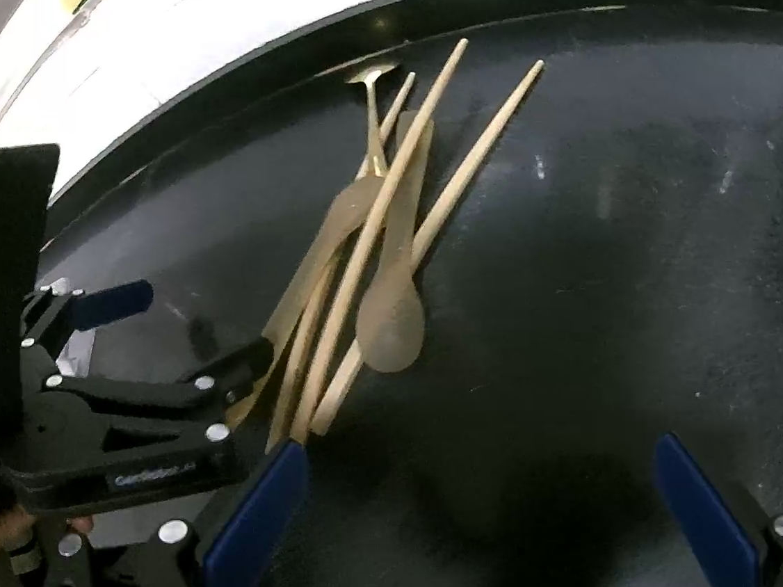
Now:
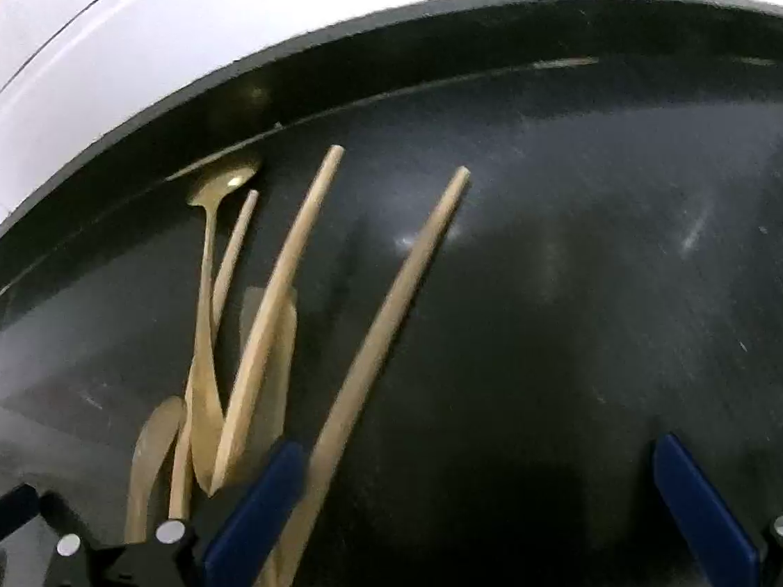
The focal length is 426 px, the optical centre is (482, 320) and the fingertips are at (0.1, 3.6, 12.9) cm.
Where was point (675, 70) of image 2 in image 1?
[685, 15]
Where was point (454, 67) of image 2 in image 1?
[528, 9]
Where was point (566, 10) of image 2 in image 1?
out of view
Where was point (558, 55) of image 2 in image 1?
[599, 3]
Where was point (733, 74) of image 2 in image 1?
[732, 19]
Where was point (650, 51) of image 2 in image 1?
[665, 1]
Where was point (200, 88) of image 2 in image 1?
[349, 14]
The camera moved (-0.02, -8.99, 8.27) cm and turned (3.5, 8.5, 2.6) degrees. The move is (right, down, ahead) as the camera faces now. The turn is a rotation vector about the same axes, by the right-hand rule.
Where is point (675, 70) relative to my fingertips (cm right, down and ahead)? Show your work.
In image 1: (685, 15)
Lens distortion: too large to triangulate
Depth: about 19.9 cm
Right of the camera: about 11.3 cm
Down from the camera: about -14.7 cm
Offset = (right, down, depth) - fingertips = (11.3, -14.7, 19.9) - (0.1, 3.6, 12.9) = (11.2, -18.3, 7.0) cm
Between the fingers? no
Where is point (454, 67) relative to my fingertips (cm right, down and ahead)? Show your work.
In image 1: (528, 9)
Lens distortion: too large to triangulate
Depth: about 18.9 cm
Right of the camera: about -1.4 cm
Down from the camera: about -12.9 cm
Offset = (right, down, depth) - fingertips = (-1.4, -12.9, 18.9) - (0.1, 3.6, 12.9) = (-1.5, -16.5, 6.0) cm
Between the fingers? no
